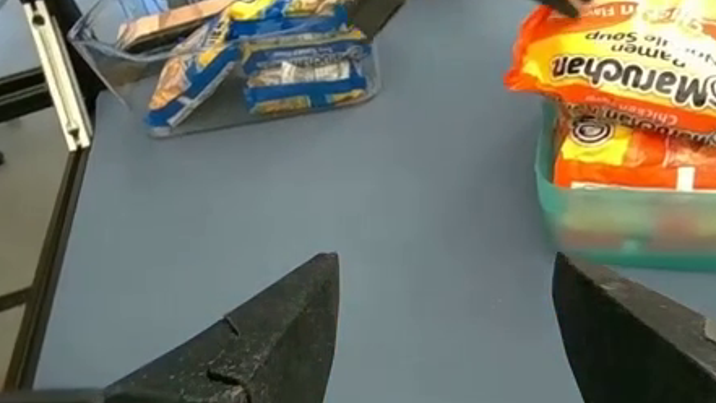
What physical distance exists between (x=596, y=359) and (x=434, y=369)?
0.204m

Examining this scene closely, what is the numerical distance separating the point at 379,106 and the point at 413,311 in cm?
21.8

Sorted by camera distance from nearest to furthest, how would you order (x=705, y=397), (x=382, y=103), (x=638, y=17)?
(x=705, y=397)
(x=638, y=17)
(x=382, y=103)

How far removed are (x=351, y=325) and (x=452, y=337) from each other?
6.0 cm

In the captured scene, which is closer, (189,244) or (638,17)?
(638,17)

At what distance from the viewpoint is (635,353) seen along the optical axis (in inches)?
2.87

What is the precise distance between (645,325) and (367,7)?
0.773 feet

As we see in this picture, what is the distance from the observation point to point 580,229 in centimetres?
28.4

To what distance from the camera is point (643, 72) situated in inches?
9.82

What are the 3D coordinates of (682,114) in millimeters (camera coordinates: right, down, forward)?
(159, -42, 243)

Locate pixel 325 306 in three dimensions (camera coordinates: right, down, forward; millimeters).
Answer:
(-5, 18, 92)

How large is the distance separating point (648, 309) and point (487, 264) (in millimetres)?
249

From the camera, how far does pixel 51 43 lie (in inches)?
21.35

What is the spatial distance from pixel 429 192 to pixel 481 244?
6.3 centimetres

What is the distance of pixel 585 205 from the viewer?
0.273 m

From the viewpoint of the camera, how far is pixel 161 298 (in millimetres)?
364

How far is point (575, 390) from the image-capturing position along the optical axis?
0.829ft

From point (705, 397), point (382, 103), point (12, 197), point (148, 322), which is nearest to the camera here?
point (705, 397)

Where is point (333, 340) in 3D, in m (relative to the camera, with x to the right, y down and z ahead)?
(-0.004, 0.026, 0.099)

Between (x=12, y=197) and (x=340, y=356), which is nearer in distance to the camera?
(x=340, y=356)

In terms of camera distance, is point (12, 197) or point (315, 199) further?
point (12, 197)

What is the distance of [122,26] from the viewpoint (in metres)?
0.594

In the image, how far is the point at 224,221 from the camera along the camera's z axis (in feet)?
1.328
